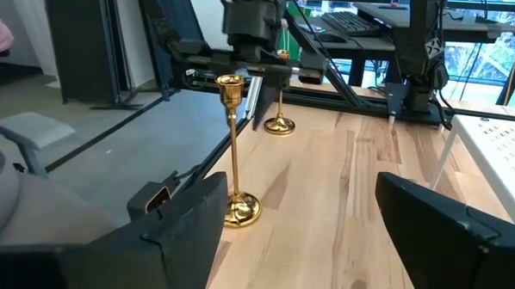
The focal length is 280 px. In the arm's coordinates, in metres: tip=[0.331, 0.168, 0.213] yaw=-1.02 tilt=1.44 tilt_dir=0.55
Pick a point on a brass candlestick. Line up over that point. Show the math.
Brass candlestick: at (244, 210)
Spot straight below the gripper: below the picture
Error right in the picture ≈ -0.060 m
Error up in the picture ≈ 0.200 m
Picture right, in the arm's axes = (cos(yaw), sin(yaw)) = (cos(-1.02), sin(-1.02)) = (0.523, -0.852)
Picture up, in the arm's axes = (-sin(yaw), cos(yaw)) = (0.852, 0.523)
Move = error right × picture right + error up × picture up = -0.060 × (0.523, -0.852) + 0.200 × (0.852, 0.523) = (0.139, 0.156) m
Target = tip + move = (0.331, 0.168) + (0.139, 0.156) = (0.470, 0.324) m
Distance to move = √(0.139² + 0.156²) = 0.209 m
Lined up before moving (within 0.02 m)? 0.209 ≥ 0.02, so no
